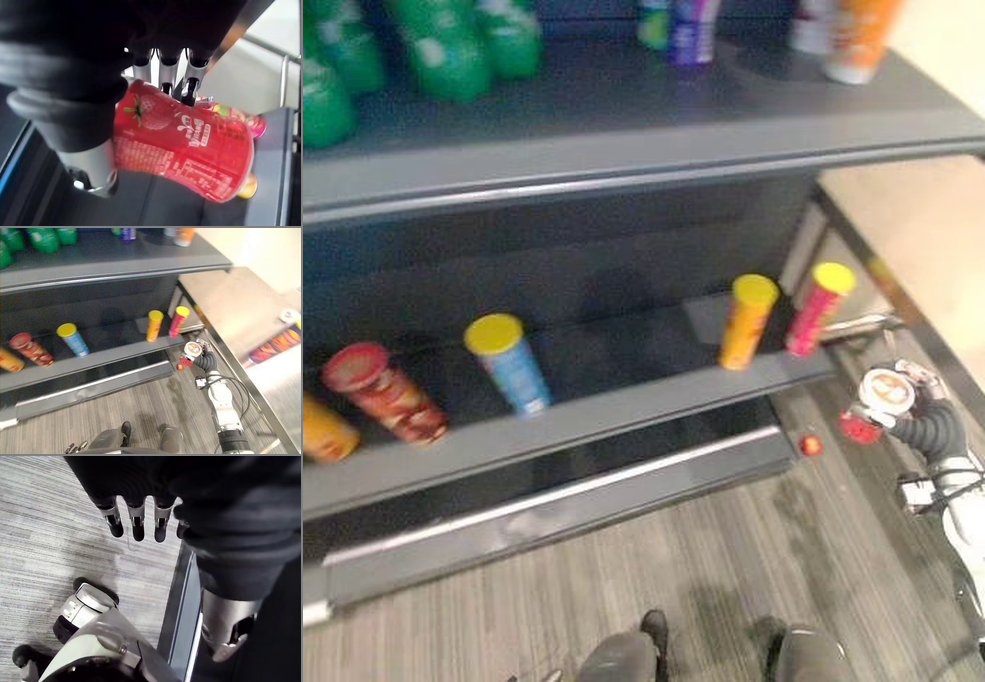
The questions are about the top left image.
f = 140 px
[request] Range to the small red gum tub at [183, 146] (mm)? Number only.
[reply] 91
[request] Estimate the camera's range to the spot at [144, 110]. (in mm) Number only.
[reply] 93
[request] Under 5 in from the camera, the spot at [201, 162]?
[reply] Yes
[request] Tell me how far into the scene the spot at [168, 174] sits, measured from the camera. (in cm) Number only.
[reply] 9.7
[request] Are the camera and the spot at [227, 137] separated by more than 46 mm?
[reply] Yes
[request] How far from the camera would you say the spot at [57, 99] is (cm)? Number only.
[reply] 5.0
